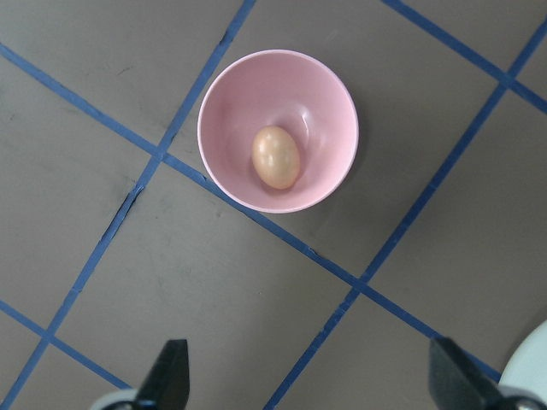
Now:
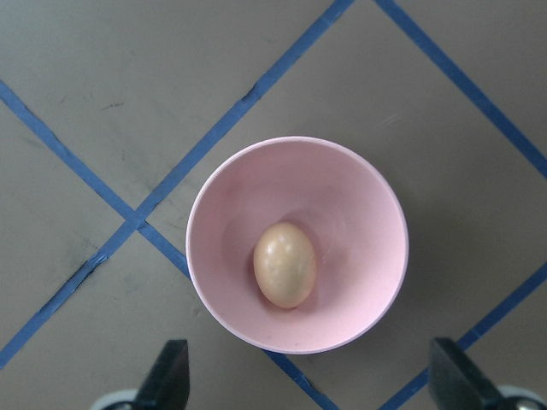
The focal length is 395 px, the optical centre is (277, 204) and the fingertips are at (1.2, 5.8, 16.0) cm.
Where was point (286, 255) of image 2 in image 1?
[274, 148]
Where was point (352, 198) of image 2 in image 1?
[315, 97]
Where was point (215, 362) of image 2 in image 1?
[240, 251]
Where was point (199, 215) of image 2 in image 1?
[204, 130]
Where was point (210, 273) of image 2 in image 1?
[222, 173]
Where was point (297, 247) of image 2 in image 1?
[281, 140]
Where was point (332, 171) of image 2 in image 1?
[294, 77]
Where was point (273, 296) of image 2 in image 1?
[270, 181]
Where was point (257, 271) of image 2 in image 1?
[256, 165]
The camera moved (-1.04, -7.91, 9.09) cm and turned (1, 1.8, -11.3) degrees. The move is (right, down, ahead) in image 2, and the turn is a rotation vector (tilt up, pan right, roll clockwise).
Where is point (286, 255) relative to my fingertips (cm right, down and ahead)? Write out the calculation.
Same point in image 1: (274, 148)
Lens distortion: small
Without the rotation = (274, 148) rotated by (-1, -1.8, 11.3) degrees = (272, 154)
Shift in y = 154 - 255 = -101 px
Pixels from centre = 154 - 204 = -50 px
Depth = (focal length * move down - pixels from centre * move ahead) / shift = (395 * (-7.91) - (-50) * 9.09) / (-101) = (-3124.45 - (-454.5)) / (-101) = -2669.95 / (-101) = 26.4 cm
Right of the camera = (x - centre x) * depth / focal length = (286 - 277) * 26.4 / 395 = 0.6 cm
Down from the camera = (y - centre y) * depth / focal length = (255 - 204) * 26.4 / 395 = 3.4 cm
From the fingertips = (right, down, depth) - fingertips = (0.6, 3.4, 26.4) - (1.2, 5.8, 16.0) = (-0.6, -2.4, 10.4) cm
Would the fingertips close on that exact spot? no
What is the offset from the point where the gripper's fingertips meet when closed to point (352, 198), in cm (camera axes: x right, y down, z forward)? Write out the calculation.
Same point in image 1: (315, 97)
Lens distortion: small
Without the rotation = (315, 97) rotated by (-1, -1.8, 11.3) degrees = (322, 113)
Shift in y = 113 - 198 = -85 px
Pixels from centre = 113 - 204 = -91 px
Depth = (focal length * move down - pixels from centre * move ahead) / shift = (395 * (-7.91) - (-91) * 9.09) / (-85) = (-3124.45 - (-827.19)) / (-85) = -2297.26 / (-85) = 27.0 cm
Right of the camera = (x - centre x) * depth / focal length = (352 - 277) * 27.0 / 395 = 5.1 cm
Down from the camera = (y - centre y) * depth / focal length = (198 - 204) * 27.0 / 395 = -0.4 cm
From the fingertips = (right, down, depth) - fingertips = (5.1, -0.4, 27.0) - (1.2, 5.8, 16.0) = (3.9, -6.2, 11.0) cm
Would the fingertips close on that exact spot? no
